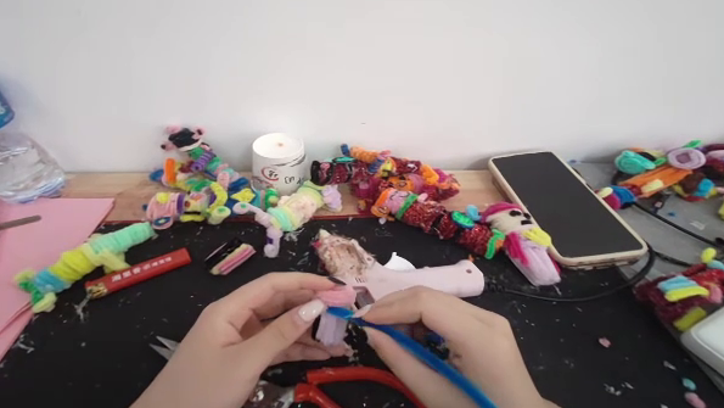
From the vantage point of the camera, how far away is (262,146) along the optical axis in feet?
1.225

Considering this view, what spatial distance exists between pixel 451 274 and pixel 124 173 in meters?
0.369

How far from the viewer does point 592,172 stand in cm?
47.3

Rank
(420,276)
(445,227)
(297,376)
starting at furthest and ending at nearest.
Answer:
(445,227), (420,276), (297,376)

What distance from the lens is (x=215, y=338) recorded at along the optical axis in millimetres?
253

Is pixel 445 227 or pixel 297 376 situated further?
pixel 445 227

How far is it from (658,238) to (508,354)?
0.935 feet

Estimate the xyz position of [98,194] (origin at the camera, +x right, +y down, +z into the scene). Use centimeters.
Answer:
(-28.2, -1.4, 41.0)

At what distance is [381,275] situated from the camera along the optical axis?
0.334 meters

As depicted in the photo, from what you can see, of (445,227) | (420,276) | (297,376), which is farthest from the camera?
(445,227)

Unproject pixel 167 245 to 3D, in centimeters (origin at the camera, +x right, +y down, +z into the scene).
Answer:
(-17.6, 4.6, 36.7)

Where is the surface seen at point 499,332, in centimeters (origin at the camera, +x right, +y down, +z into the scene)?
(7.2, 8.5, 23.6)

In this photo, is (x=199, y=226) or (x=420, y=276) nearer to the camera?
(x=420, y=276)

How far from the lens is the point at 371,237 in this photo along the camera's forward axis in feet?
1.269

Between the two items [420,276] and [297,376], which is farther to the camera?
[420,276]

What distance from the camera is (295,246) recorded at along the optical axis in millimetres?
376

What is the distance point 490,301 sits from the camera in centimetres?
35.7

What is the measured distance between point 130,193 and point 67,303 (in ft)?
0.478

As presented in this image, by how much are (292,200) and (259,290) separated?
132mm

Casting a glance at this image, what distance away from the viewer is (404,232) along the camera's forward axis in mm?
398

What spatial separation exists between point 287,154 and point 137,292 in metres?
0.192

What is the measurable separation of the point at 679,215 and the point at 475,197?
20.5 cm

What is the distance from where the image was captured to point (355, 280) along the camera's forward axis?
328 millimetres
